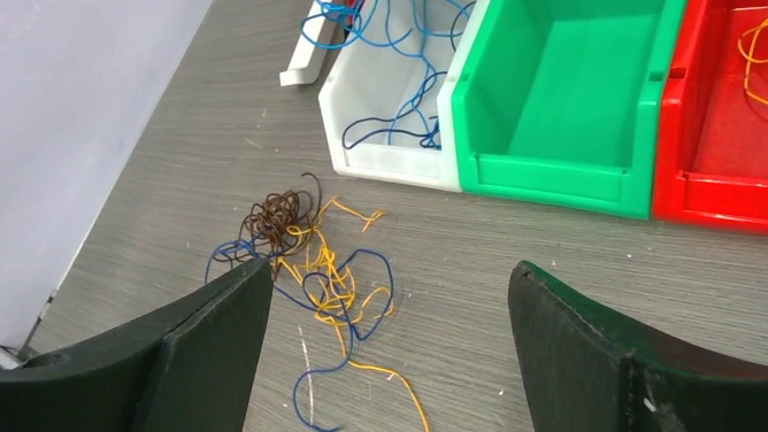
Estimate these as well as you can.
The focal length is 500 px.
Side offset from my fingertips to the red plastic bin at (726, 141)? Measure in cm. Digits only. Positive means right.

19.9

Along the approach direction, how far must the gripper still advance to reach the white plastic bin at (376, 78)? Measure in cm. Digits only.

27.5

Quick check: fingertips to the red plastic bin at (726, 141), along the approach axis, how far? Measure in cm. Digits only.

13.6

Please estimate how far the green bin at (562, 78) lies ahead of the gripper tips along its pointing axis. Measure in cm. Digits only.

23.4

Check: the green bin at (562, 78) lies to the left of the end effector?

nope

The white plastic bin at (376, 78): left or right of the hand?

left

